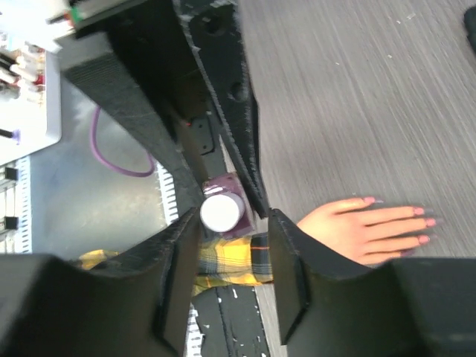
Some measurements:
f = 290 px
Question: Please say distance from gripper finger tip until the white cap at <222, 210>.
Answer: Distance is 0.030m.

